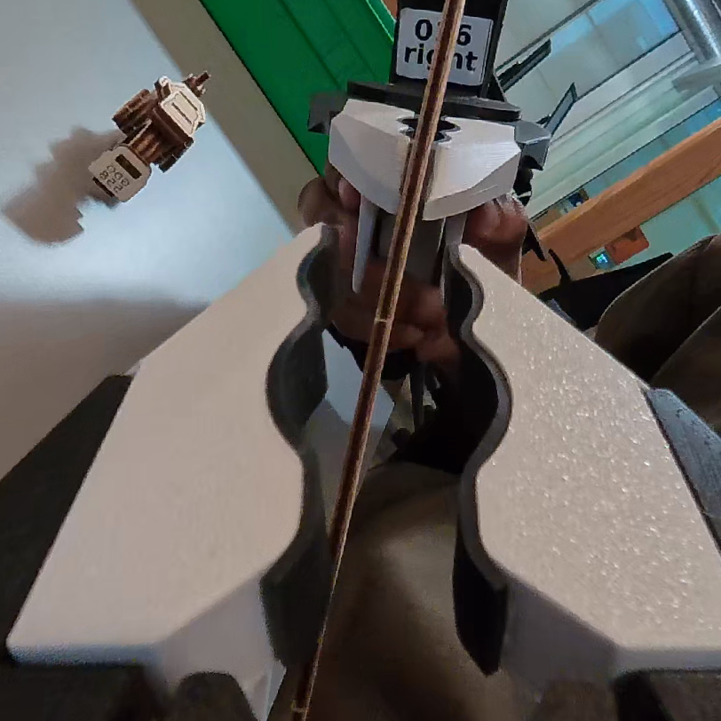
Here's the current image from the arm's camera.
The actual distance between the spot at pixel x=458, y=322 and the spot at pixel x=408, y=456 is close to 26.7 centimeters.
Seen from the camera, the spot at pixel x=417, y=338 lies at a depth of 30.0 centimeters.
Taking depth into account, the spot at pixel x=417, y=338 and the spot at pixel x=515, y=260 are 5.2 centimeters apart.
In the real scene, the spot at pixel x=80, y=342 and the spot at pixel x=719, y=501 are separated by 18.3 centimeters, point to point.
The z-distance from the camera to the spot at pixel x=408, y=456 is 38.4 centimeters.
